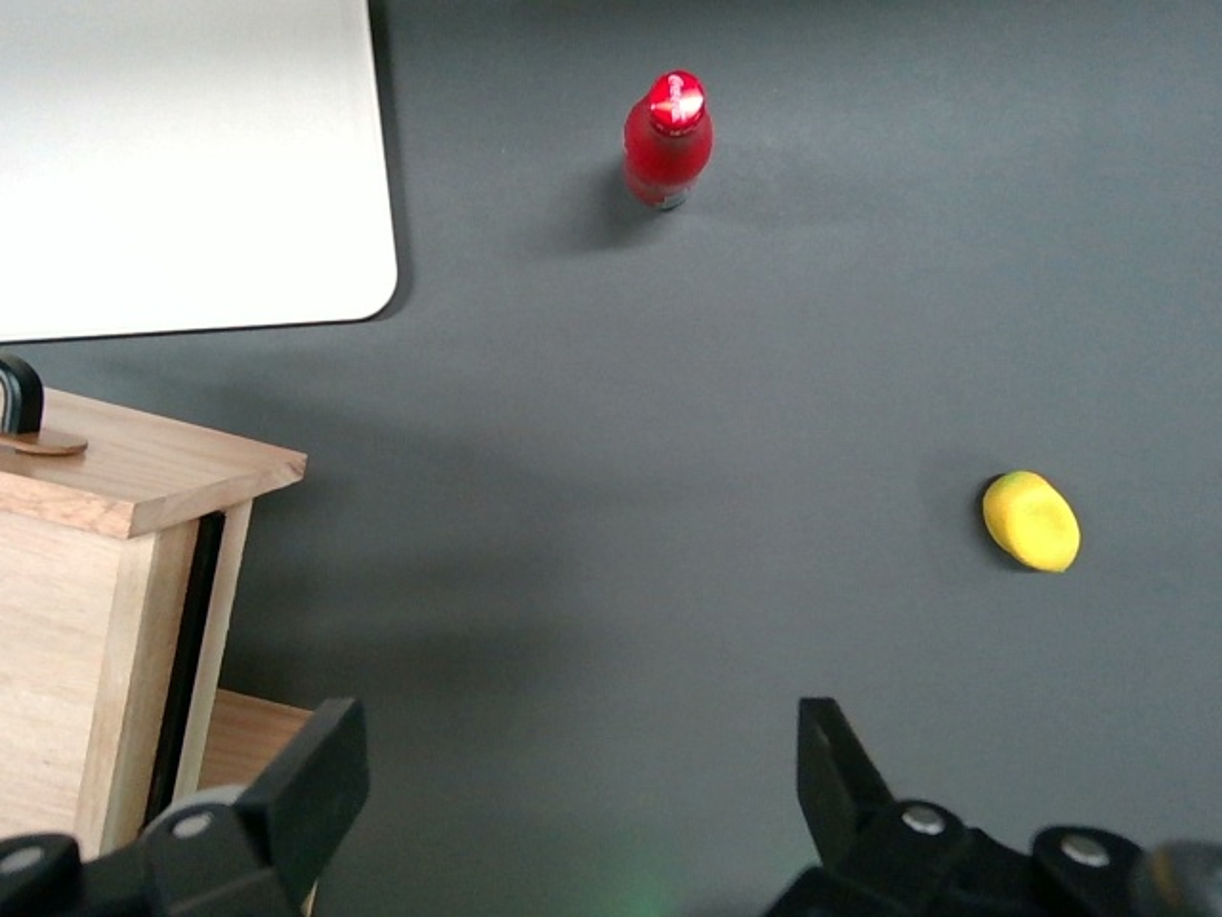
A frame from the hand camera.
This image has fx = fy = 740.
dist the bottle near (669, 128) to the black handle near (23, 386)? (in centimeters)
31.2 centimeters
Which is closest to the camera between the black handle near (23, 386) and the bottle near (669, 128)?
The black handle
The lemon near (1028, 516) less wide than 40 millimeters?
No
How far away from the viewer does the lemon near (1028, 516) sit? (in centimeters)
54.6 centimeters
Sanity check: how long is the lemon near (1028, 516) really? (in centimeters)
8.2 centimeters
